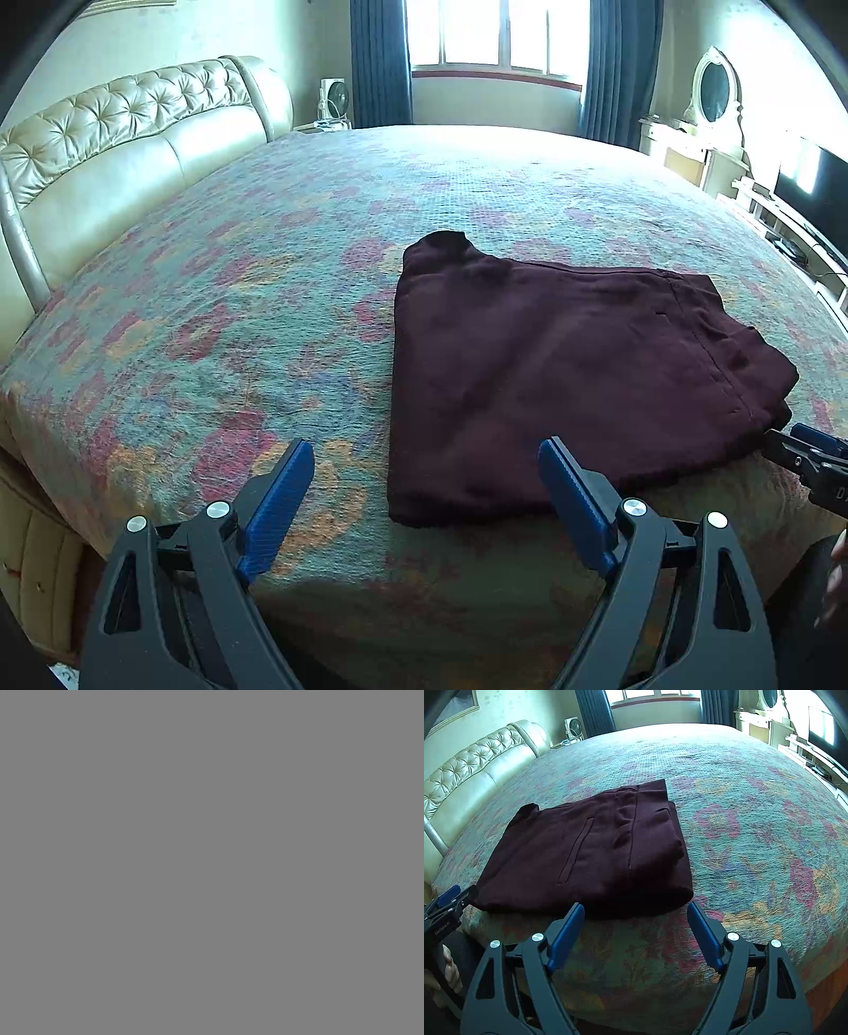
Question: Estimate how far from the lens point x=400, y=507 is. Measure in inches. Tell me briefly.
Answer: About 5.6in.

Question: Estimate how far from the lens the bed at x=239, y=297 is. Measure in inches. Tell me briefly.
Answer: About 11.9in.

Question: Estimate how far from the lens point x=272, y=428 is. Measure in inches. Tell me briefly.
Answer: About 7.7in.

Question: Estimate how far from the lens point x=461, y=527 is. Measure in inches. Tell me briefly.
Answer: About 6.0in.

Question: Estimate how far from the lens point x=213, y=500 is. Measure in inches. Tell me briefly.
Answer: About 6.1in.

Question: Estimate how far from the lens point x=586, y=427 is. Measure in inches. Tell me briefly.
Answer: About 6.4in.

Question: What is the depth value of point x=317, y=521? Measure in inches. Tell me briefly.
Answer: About 6.0in from the camera.

